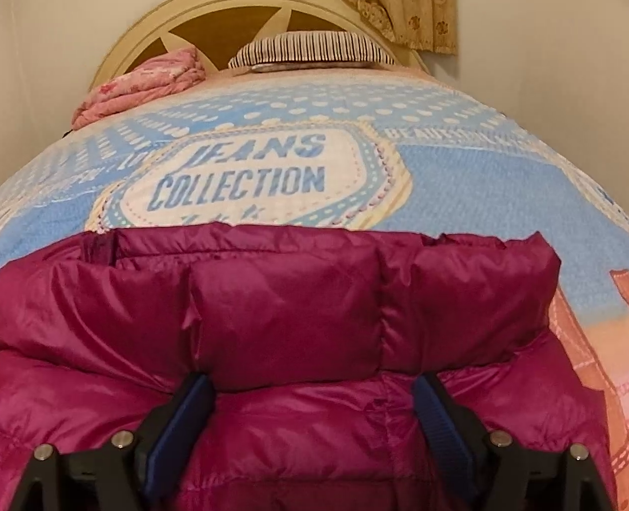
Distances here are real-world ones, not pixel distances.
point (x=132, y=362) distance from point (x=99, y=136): 32.1 in
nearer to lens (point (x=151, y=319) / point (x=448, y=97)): Point (x=151, y=319)
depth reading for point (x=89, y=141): 23.8 in
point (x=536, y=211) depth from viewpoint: 9.3 in
